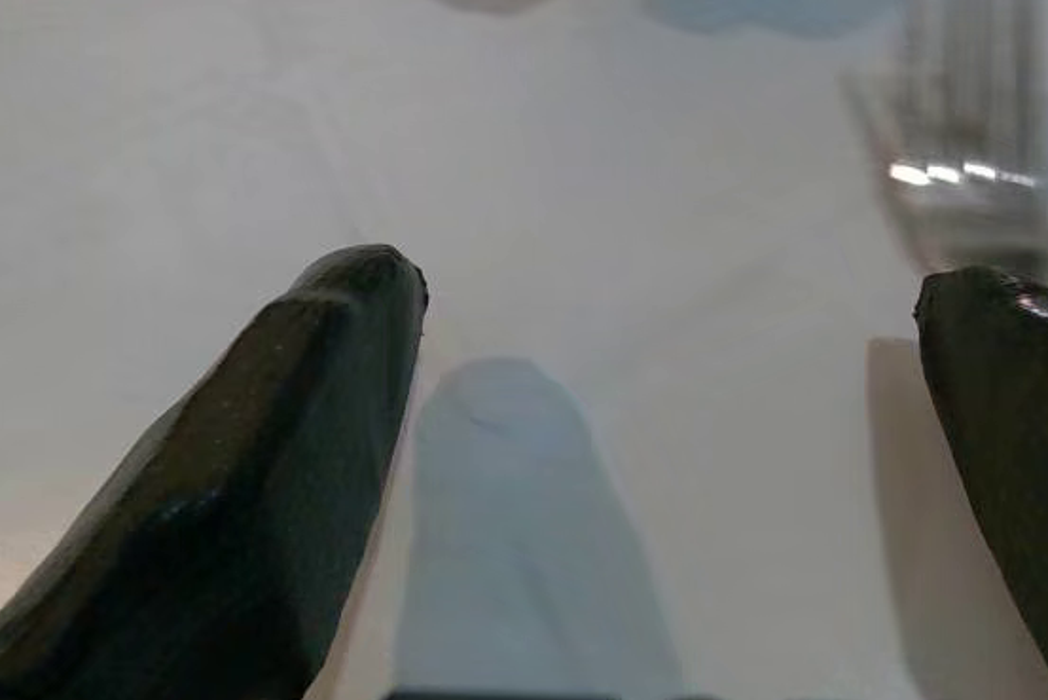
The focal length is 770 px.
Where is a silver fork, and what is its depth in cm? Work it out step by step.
Location: (952, 116)
Edges: (862, 108), (1040, 102)
Size in the image = √((1040 − 862)² + (108 − 102)²) = 178 px
Physical size ≈ 3.3 cm
Distance from the camera = focal length × physical size / size in the image = 770 × 3.3 / 178 = 14.3 cm
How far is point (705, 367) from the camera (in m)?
0.11
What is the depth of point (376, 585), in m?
0.09
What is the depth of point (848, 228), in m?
0.13
